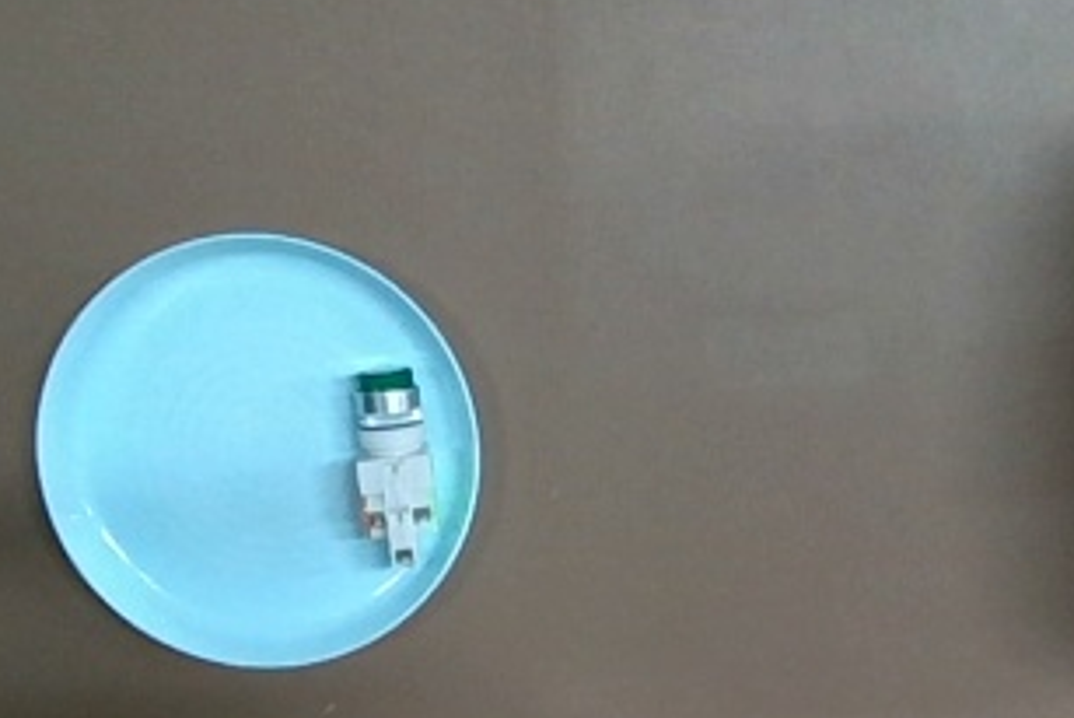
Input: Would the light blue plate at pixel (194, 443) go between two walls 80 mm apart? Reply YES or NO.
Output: NO
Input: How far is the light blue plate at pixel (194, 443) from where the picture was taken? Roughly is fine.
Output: approx. 580 mm
